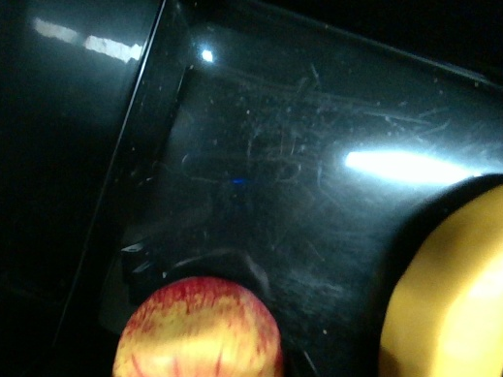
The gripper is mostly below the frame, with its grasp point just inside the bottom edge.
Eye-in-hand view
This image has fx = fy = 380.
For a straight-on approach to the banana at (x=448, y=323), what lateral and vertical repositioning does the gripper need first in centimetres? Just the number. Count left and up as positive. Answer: [-10.1, +3.0]
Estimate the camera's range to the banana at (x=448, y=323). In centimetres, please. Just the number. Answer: 13.6
